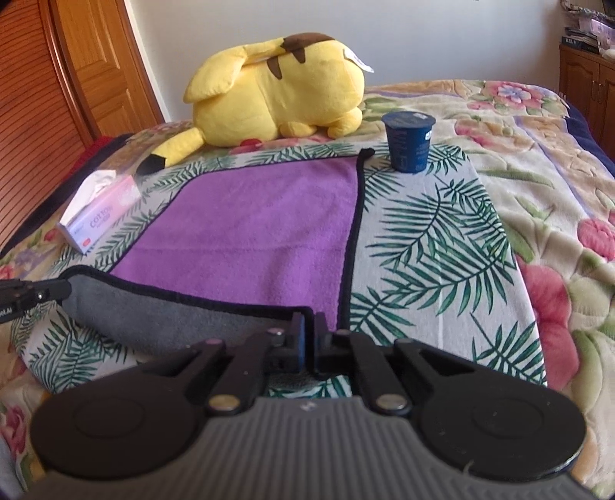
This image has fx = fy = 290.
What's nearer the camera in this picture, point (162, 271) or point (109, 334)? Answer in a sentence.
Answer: Point (109, 334) is in front.
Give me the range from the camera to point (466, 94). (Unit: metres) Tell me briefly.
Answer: Looks like 0.564 m.
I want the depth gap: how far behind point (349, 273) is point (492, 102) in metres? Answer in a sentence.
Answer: It's 0.299 m farther away.
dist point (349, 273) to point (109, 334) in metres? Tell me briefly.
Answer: Around 0.203 m, point to point.
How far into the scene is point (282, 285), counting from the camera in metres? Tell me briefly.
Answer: Estimated at 0.228 m.
